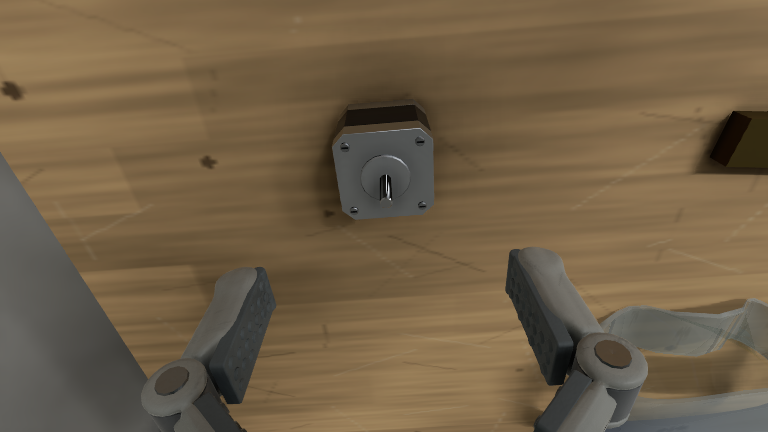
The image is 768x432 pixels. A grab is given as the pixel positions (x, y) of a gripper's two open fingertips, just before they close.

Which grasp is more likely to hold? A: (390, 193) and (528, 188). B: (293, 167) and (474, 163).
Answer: B

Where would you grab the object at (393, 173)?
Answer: [[313, 172], [455, 164]]

